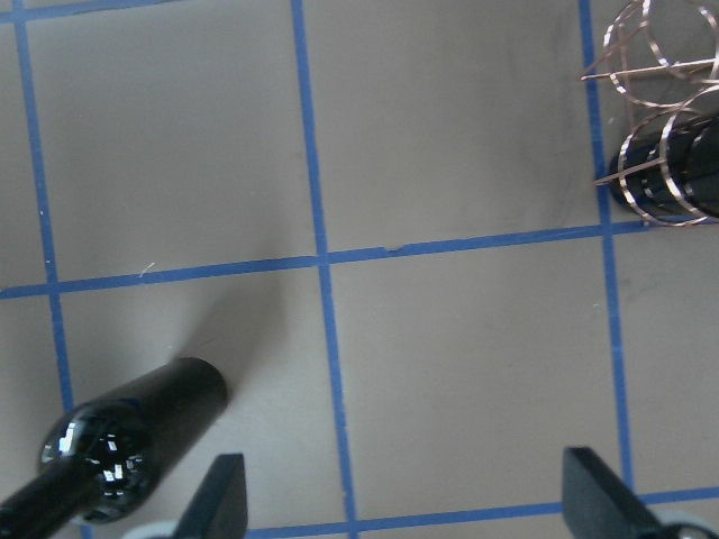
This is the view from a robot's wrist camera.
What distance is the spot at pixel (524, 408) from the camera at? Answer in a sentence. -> I'd estimate 45.4 cm.
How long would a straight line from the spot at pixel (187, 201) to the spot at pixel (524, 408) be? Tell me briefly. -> 34.6 cm or so.
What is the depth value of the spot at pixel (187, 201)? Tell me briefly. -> Looks like 45.4 cm.
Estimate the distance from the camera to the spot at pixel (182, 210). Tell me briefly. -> Depth: 45.5 cm.
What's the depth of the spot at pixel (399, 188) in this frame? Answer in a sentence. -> It's about 44.8 cm away.
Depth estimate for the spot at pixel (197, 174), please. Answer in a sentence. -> Its depth is about 45.3 cm.
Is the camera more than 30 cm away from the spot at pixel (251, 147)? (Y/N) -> Y
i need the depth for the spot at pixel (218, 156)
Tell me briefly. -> Close to 45.2 cm.
